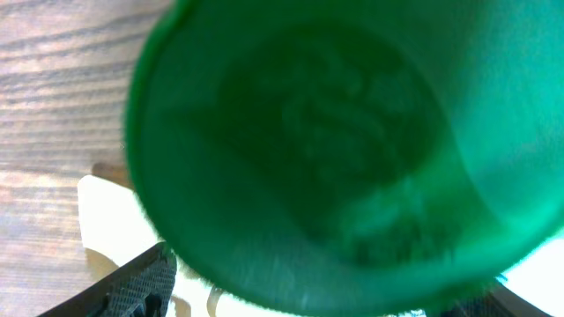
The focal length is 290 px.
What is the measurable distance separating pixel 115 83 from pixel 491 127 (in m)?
0.16

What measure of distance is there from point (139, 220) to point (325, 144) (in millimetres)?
109

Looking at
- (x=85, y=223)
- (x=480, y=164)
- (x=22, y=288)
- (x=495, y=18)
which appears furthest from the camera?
(x=22, y=288)

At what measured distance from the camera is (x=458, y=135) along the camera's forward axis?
4.84 inches

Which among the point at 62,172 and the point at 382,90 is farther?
the point at 62,172

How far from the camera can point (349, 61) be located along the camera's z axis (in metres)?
0.12

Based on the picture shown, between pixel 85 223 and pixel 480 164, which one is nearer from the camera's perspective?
pixel 480 164

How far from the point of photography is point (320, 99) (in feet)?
0.40

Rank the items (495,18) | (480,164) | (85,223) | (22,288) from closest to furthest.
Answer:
(495,18), (480,164), (85,223), (22,288)

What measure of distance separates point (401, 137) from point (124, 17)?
0.12 meters

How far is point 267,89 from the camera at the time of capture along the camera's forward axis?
0.12 meters

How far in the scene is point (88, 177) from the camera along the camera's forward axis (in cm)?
14.3

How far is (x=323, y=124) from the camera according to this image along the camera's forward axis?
4.90 inches

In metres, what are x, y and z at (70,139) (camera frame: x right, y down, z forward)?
(-0.100, -0.009, 0.134)

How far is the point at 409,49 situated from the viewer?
112 mm

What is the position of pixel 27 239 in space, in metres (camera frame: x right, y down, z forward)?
(-0.151, 0.047, 0.168)

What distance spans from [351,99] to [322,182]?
3.9 centimetres

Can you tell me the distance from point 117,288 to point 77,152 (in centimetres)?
9.8

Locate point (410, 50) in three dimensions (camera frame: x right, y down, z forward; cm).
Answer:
(5.0, -4.3, 11.2)

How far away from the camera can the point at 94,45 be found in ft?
0.37

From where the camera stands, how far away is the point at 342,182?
130 millimetres

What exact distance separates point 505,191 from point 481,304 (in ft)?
0.28

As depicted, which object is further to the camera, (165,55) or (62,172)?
(62,172)
